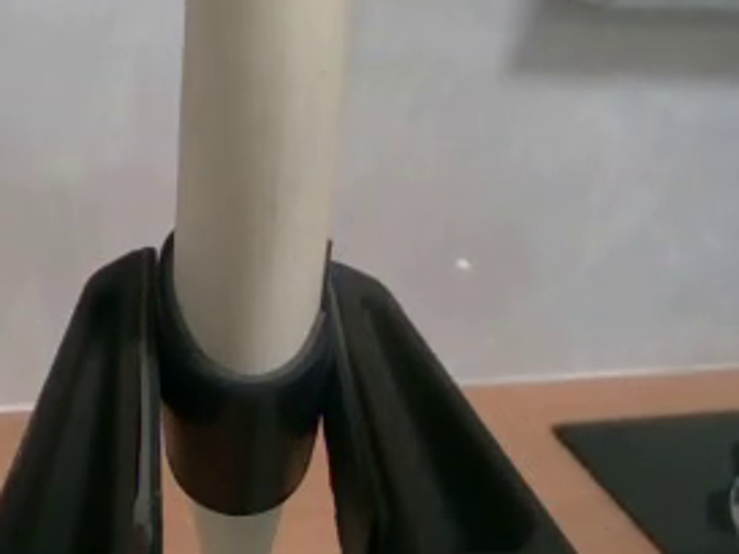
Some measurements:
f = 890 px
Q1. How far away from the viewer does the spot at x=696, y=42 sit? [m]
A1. It's roughly 0.836 m from the lens.

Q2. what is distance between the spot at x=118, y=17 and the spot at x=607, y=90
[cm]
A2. It comes to 42.6 cm.

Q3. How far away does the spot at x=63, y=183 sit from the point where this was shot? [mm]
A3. It's about 651 mm away.

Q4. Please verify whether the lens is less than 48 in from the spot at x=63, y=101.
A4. Yes

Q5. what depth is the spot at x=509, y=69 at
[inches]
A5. Around 30.2 in.

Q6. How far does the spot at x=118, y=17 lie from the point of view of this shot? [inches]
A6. Estimated at 24.0 in.

